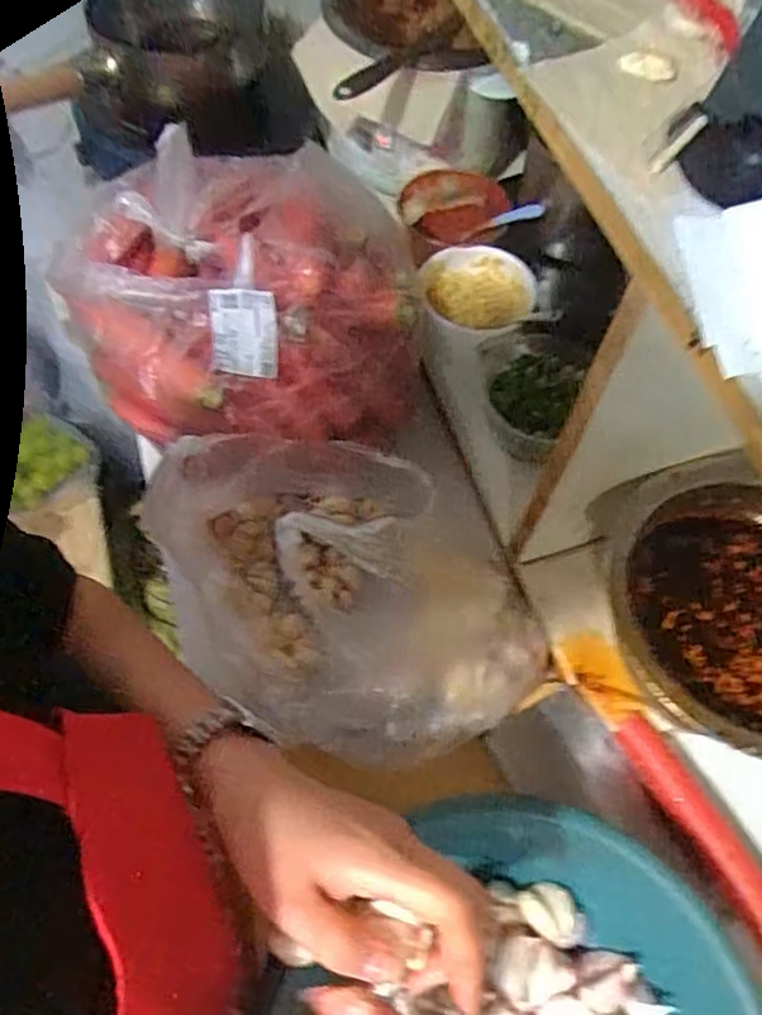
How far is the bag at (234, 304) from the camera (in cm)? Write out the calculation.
Edges: (50, 281), (416, 281)
Physical size ≈ 30.0 cm
Apparent size = 416 − 50 = 366 px
Focal length ≈ 750 px
Distance from the camera = focal length × physical size ÷ apparent size = 750 × 30.0 ÷ 366 = 61.5 cm
